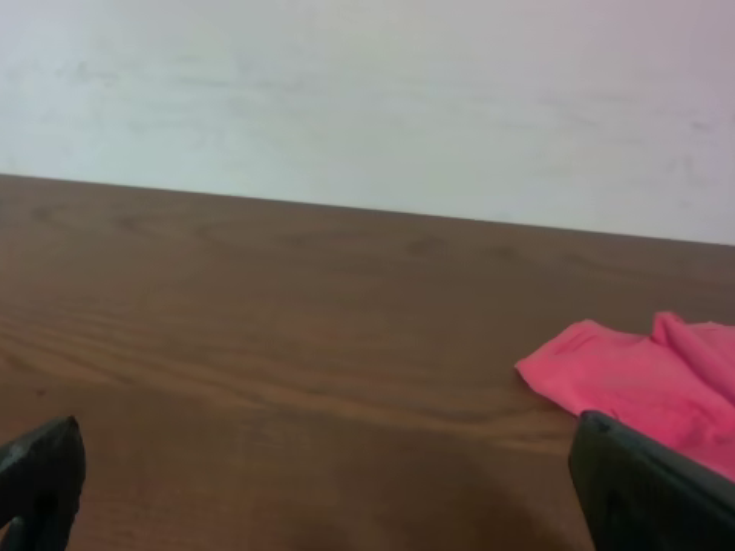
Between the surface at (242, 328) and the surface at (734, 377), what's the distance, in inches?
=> 13.1 in
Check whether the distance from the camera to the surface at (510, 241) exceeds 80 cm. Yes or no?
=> no
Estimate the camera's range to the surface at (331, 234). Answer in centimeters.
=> 54.5 cm
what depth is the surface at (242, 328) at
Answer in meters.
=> 0.394 m
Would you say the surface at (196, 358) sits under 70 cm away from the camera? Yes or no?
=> yes
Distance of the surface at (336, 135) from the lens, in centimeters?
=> 56.1 cm
